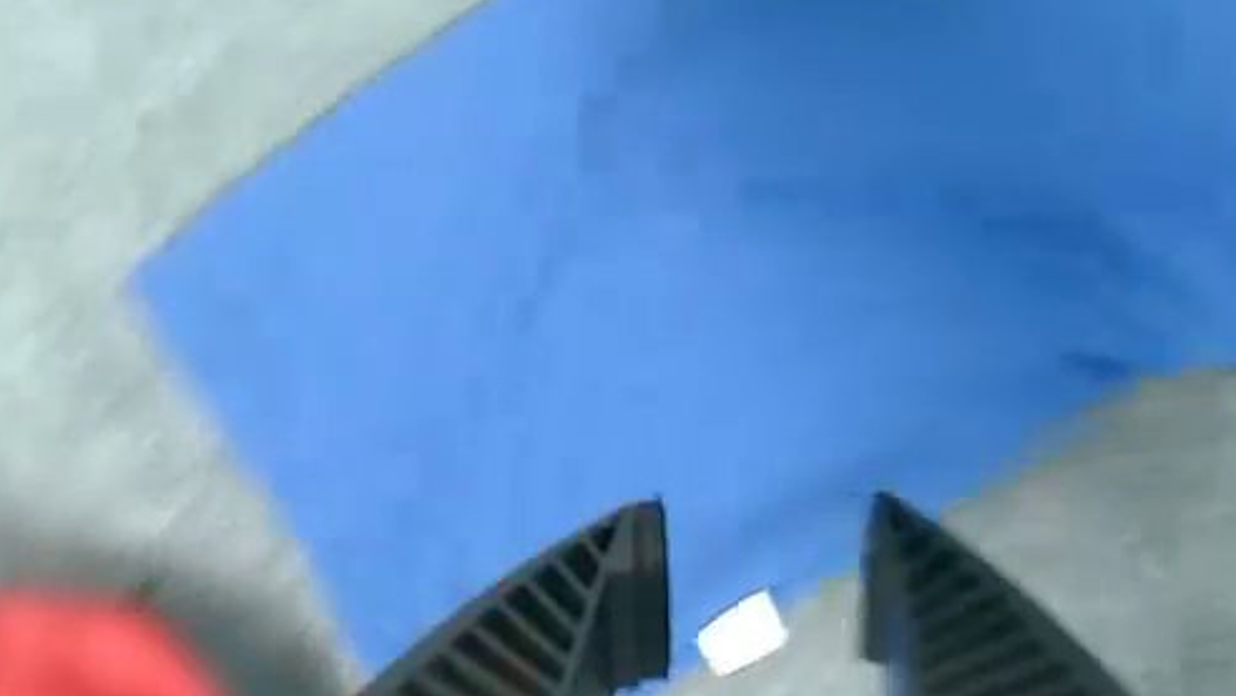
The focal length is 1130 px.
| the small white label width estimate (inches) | 0.5 |
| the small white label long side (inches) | 0.8 |
